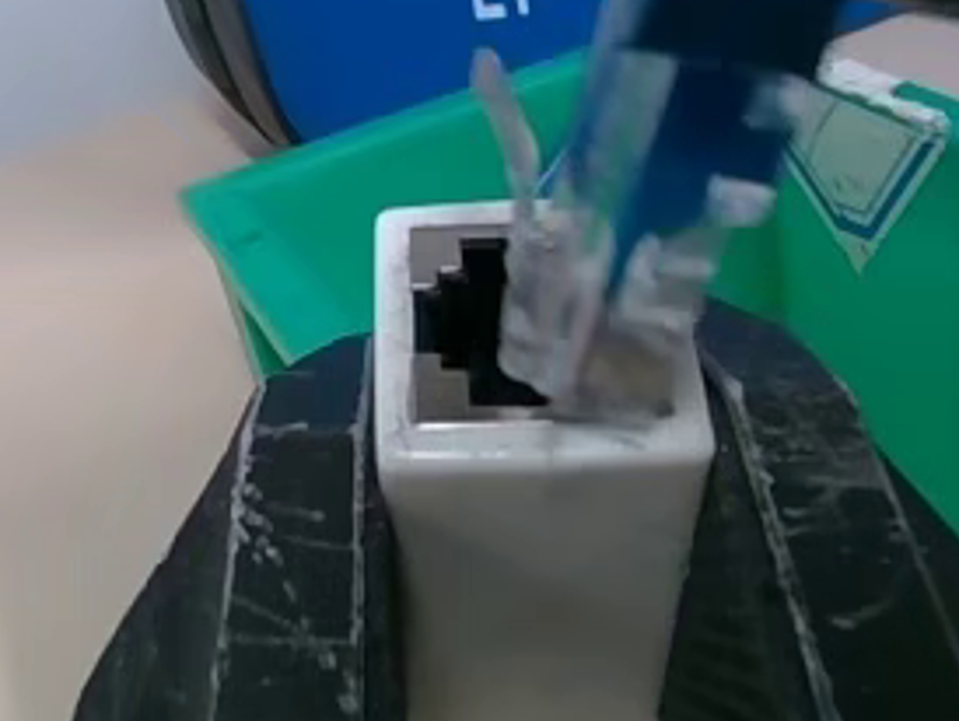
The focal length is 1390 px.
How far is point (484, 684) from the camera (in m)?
0.081
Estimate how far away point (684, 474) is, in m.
0.071
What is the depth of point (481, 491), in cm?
7.1
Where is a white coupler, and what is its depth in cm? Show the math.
Pixel: (544, 565)
Edge pixels: (383, 491), (701, 491)
Apparent size = 701 − 383 = 318 px
Physical size ≈ 1.6 cm
Depth = focal length × physical size ÷ apparent size = 1390 × 1.6 ÷ 318 = 7.0 cm
